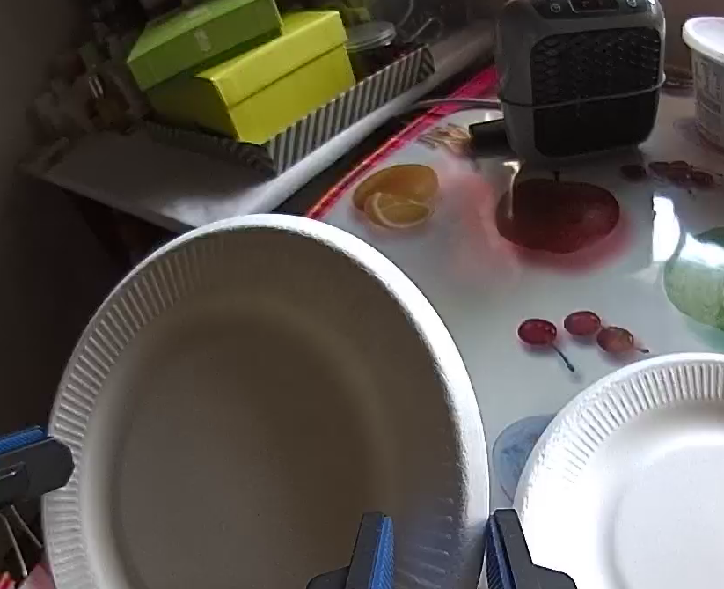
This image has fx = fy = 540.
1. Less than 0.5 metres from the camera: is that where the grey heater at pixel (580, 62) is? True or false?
true
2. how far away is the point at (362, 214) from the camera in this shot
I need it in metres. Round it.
approximately 0.39 metres
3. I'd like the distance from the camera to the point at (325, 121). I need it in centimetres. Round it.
approximately 50 centimetres
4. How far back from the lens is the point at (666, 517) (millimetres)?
approximately 184 millimetres
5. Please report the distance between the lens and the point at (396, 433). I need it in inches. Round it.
approximately 5 inches
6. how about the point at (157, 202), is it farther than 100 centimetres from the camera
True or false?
false
